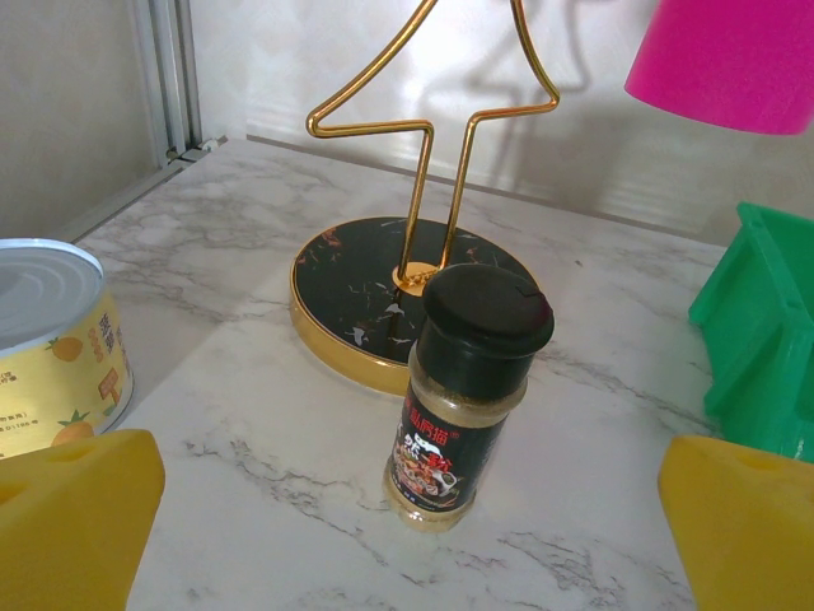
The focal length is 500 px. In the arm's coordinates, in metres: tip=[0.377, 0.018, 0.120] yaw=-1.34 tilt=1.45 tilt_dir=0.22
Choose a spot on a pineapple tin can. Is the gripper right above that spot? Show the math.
Pineapple tin can: pixel (45, 331)
Where the gripper would land: below the picture
Offset right in the picture ≈ -0.123 m
Offset up in the picture ≈ 0.071 m
Picture right, in the arm's axes = (cos(yaw), sin(yaw)) = (cos(-1.34), sin(-1.34)) = (0.229, -0.973)
Picture up, in the arm's axes = (-sin(yaw), cos(yaw)) = (0.973, 0.229)
Move = offset right × picture right + offset up × picture up = -0.123 × (0.229, -0.973) + 0.071 × (0.973, 0.229) = (0.041, 0.136) m
Goal = tip + move = (0.377, 0.018) + (0.041, 0.136) = (0.418, 0.154) m
Distance to move = √(0.041² + 0.136²) = 0.142 m
Lined up (within 0.02 m)? 0.142 ≥ 0.02, so no
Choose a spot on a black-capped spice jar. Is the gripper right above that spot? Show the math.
Black-capped spice jar: pixel (464, 395)
Where the gripper would land: below the picture
Offset right in the picture ≈ 0.022 m
Offset up in the picture ≈ 0.048 m
Picture right, in the arm's axes = (cos(yaw), sin(yaw)) = (cos(-1.34), sin(-1.34)) = (0.229, -0.973)
Picture up, in the arm's axes = (-sin(yaw), cos(yaw)) = (0.973, 0.229)
Move = offset right × picture right + offset up × picture up = 0.022 × (0.229, -0.973) + 0.048 × (0.973, 0.229) = (0.052, -0.010) m
Goal = tip + move = (0.377, 0.018) + (0.052, -0.010) = (0.429, 0.008) m
Distance to move = √(0.052² + (-0.010)²) = 0.053 m
Lined up (within 0.02 m)? 0.053 ≥ 0.02, so no
